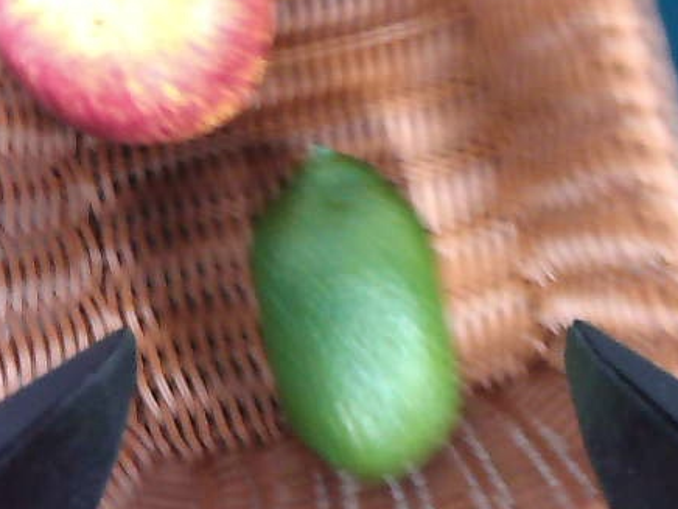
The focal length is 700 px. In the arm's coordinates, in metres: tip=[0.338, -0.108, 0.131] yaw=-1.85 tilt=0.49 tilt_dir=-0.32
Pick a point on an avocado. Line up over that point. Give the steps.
Avocado: at (355, 338)
Spot straight below the gripper: (354, 324)
Gap right in the picture ≈ 0.001 m
Gap up in the picture ≈ -0.003 m
Picture right, in the arm's axes = (cos(yaw), sin(yaw)) = (cos(-1.85), sin(-1.85)) = (-0.276, -0.961)
Picture up, in the arm's axes = (-sin(yaw), cos(yaw)) = (0.961, -0.276)
Move = gap right × picture right + gap up × picture up = 0.001 × (-0.276, -0.961) + (-0.003) × (0.961, -0.276) = (-0.003, 0.000) m
Target = tip + move = (0.338, -0.108) + (-0.003, 0.000) = (0.335, -0.108) m
Length of the move = √((-0.003)² + 0.000²) = 0.003 m
Lined up already (within 0.02 m)? 0.003 < 0.02, so yes
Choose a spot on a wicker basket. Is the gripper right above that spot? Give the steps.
Wicker basket: at (576, 189)
Spot straight below the gripper: (354, 324)
Gap right in the picture ≈ 0.065 m
Gap up in the picture ≈ 0.036 m
Picture right, in the arm's axes = (cos(yaw), sin(yaw)) = (cos(-1.85), sin(-1.85)) = (-0.276, -0.961)
Picture up, in the arm's axes = (-sin(yaw), cos(yaw)) = (0.961, -0.276)
Move = gap right × picture right + gap up × picture up = 0.065 × (-0.276, -0.961) + 0.036 × (0.961, -0.276) = (0.017, -0.072) m
Target = tip + move = (0.338, -0.108) + (0.017, -0.072) = (0.355, -0.180) m
Length of the move = √(0.017² + (-0.072)²) = 0.074 m
Lined up (within 0.02 m)? 0.074 ≥ 0.02, so no
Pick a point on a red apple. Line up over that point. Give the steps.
Red apple: at (126, 0)
Spot straight below the gripper: (354, 324)
Gap right in the picture ≈ -0.051 m
Gap up in the picture ≈ 0.074 m
Picture right, in the arm's axes = (cos(yaw), sin(yaw)) = (cos(-1.85), sin(-1.85)) = (-0.276, -0.961)
Picture up, in the arm's axes = (-sin(yaw), cos(yaw)) = (0.961, -0.276)
Move = gap right × picture right + gap up × picture up = -0.051 × (-0.276, -0.961) + 0.074 × (0.961, -0.276) = (0.085, 0.029) m
Target = tip + move = (0.338, -0.108) + (0.085, 0.029) = (0.423, -0.079) m
Length of the move = √(0.085² + 0.029²) = 0.090 m
Lined up already (within 0.02 m)? 0.090 ≥ 0.02, so no
